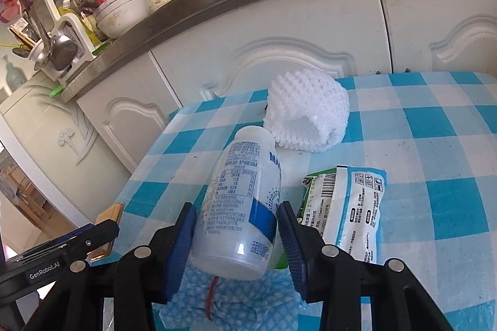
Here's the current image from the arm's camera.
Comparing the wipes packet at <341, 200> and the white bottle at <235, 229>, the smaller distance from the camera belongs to the white bottle.
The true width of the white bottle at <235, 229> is 3.7 centimeters.
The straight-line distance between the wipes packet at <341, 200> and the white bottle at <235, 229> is 9.2 centimeters.
